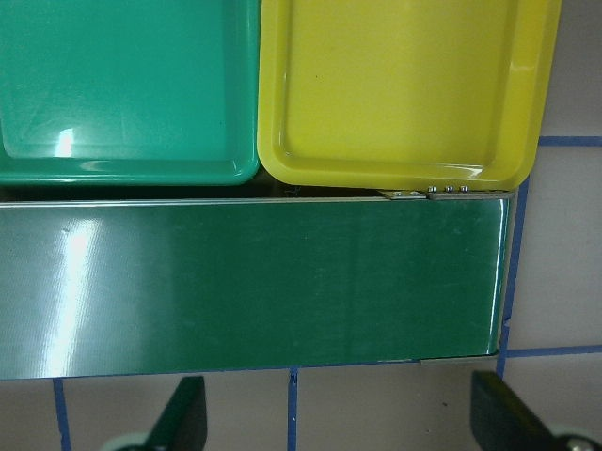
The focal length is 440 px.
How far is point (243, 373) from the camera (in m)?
0.47
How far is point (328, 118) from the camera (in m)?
0.41
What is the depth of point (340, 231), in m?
0.37
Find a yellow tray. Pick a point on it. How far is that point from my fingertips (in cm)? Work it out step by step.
Where the fingertips would meet: pixel (335, 382), depth ≈ 16.0 cm
Yellow tray: pixel (391, 94), depth ≈ 41.7 cm
Forward = object depth − fingertip depth = 41.7 − 16.0 = 25.7 cm
Right of the fingertips ≈ 7.3 cm
Down from the fingertips ≈ -18.3 cm
Distance = √(forward² + right² + down²) = √(25.7² + 7.3² + (-18.3)²) = 32.4 cm
